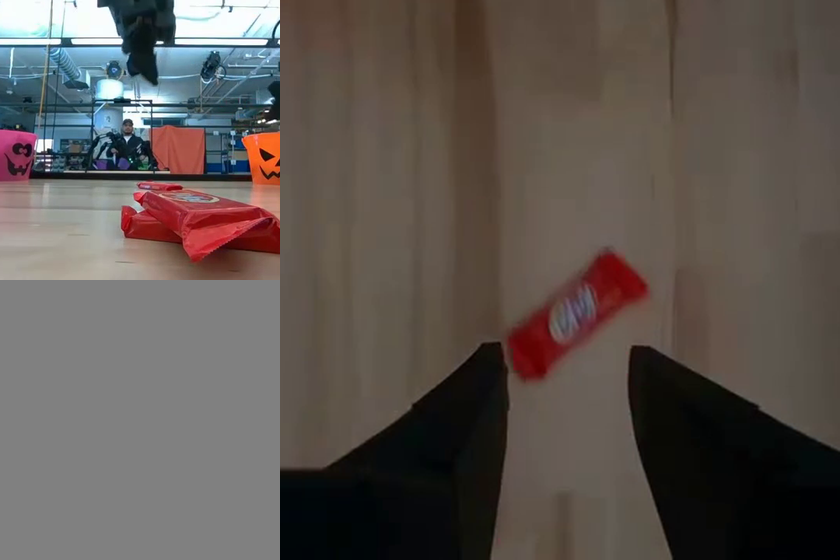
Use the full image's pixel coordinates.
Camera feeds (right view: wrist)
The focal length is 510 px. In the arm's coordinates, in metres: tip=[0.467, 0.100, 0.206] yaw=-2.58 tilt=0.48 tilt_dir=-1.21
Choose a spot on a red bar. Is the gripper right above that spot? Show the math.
Red bar: at (576, 316)
Where the gripper would land: (513, 356)
Gap right in the image: about 0.037 m
Gap up in the image: about 0.023 m
Image right, in the arm's axes = (cos(yaw), sin(yaw)) = (cos(-2.58), sin(-2.58)) = (-0.846, -0.533)
Image up, in the arm's axes = (-sin(yaw), cos(yaw)) = (0.533, -0.846)
Move = gap right * image right + gap up * image up = 0.037 * (-0.846, -0.533) + 0.023 * (0.533, -0.846) = (-0.019, -0.039) m
Goal = tip + move = (0.467, 0.100) + (-0.019, -0.039) = (0.448, 0.061) m
Distance to move = sqrt((-0.019)^2 + (-0.039)^2) = 0.043 m
Lined up (within 0.02 m)? 0.043 >= 0.02, so no
